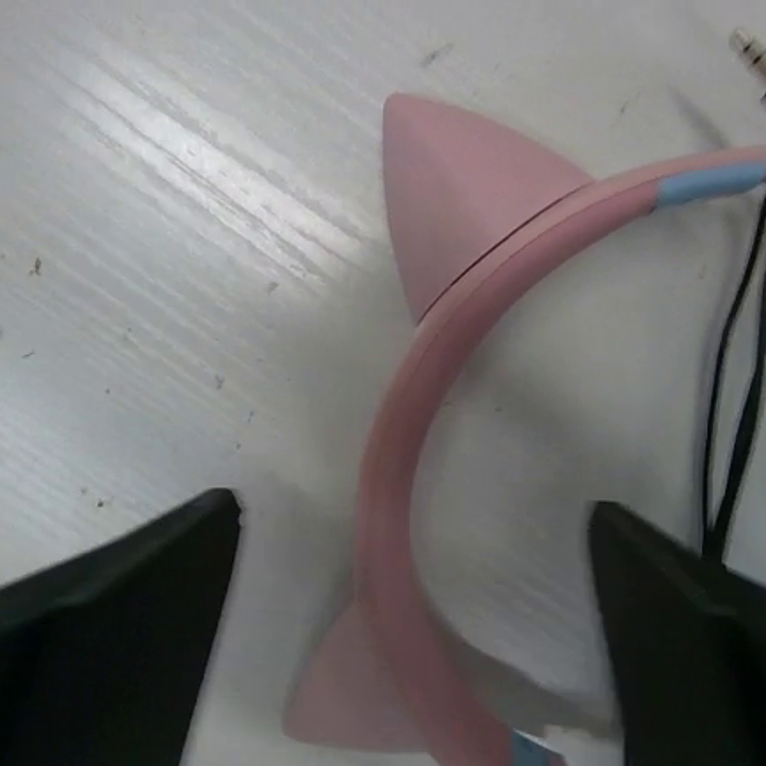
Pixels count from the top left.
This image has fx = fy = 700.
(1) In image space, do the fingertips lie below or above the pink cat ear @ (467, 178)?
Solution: below
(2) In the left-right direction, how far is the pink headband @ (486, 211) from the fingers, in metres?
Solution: 0.017 to the right
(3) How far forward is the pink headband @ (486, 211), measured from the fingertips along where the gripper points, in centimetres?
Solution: 6.8
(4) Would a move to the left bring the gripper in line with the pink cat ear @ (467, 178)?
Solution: no
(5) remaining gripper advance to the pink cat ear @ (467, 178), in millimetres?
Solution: 75
